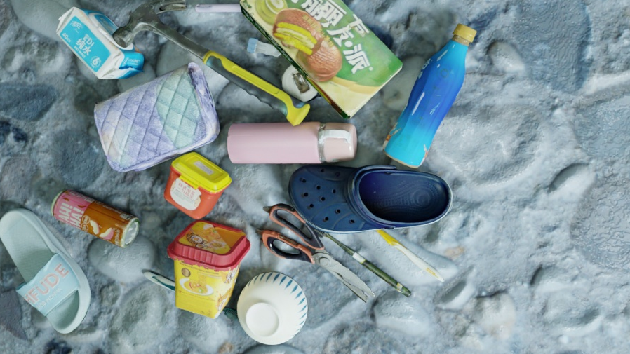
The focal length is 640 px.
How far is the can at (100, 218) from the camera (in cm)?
111.6
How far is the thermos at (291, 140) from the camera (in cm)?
100.2
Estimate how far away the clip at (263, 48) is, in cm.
103.2
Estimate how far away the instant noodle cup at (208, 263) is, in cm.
105.1
